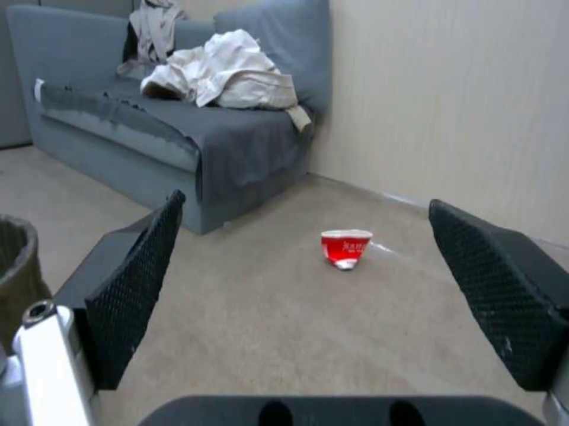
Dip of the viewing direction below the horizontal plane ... 22°
